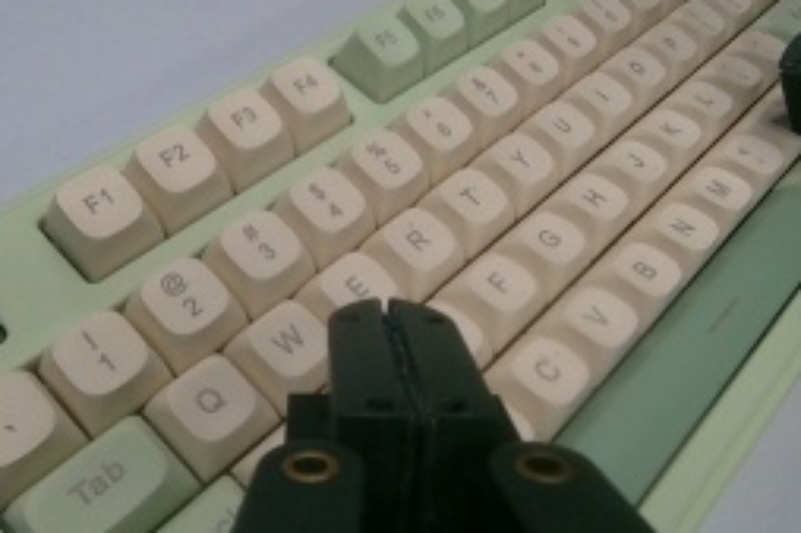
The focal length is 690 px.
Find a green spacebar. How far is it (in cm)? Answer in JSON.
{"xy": [629, 427], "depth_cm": 13.0}
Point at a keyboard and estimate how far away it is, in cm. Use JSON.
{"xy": [518, 159], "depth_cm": 16.3}
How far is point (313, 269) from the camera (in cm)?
14.4
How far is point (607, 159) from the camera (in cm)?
16.9
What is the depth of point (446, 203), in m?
0.153
